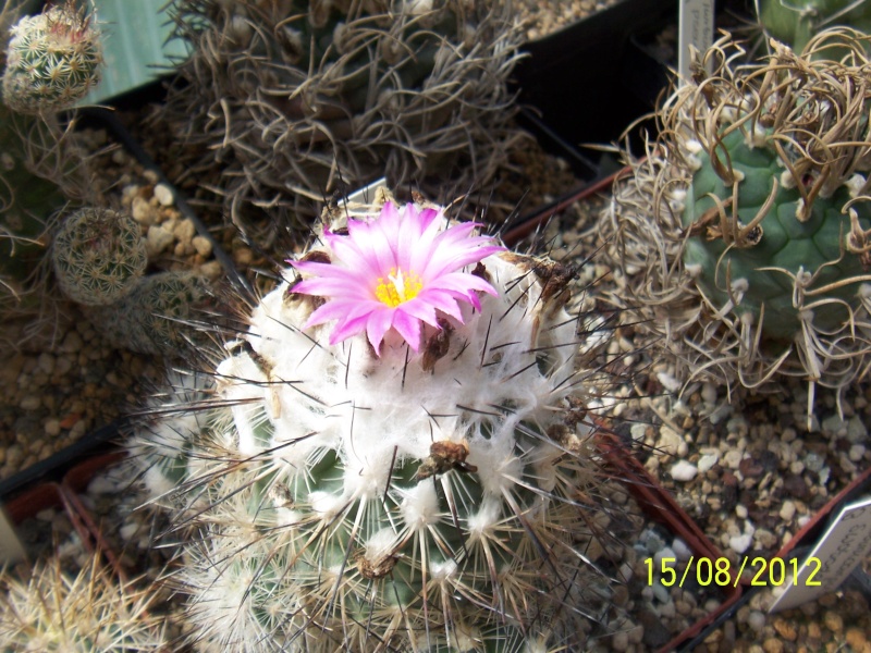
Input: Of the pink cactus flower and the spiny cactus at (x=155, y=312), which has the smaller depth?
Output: the pink cactus flower
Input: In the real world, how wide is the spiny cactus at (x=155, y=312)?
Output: 24 millimetres
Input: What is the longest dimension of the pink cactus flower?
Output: 32 millimetres
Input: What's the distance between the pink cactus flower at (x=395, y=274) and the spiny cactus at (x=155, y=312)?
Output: 84 millimetres
